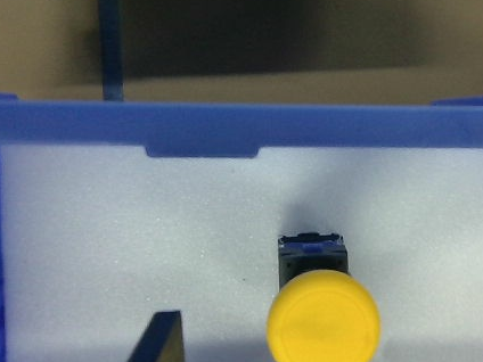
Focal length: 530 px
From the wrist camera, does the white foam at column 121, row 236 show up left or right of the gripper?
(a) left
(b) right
(a)
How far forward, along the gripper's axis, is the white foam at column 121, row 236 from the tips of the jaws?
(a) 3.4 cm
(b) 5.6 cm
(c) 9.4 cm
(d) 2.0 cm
(c)
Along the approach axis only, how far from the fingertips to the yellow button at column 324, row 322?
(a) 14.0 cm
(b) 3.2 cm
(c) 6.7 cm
(b)
